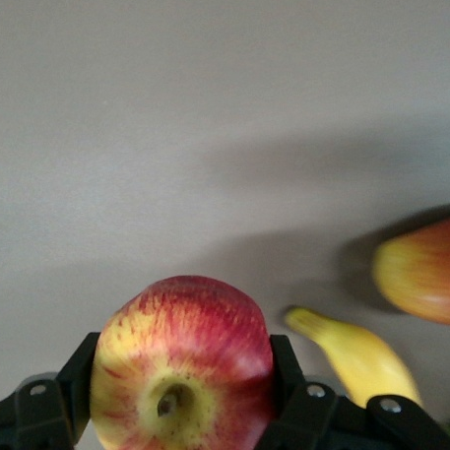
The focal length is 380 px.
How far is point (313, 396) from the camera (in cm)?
11.0
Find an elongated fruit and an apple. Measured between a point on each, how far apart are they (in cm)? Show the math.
Elongated fruit: pixel (368, 368), depth ≈ 23.4 cm
Apple: pixel (182, 368), depth ≈ 12.6 cm
Difference in the image plane ≈ 11.5 cm
Depth difference = 23.4 − 12.6 = 10.8 cm
Total distance = √(difference in the image plane² + depth difference²) = √(11.5² + 10.8²) = 15.8 cm
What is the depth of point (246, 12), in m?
0.248
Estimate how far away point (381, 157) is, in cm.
24.8
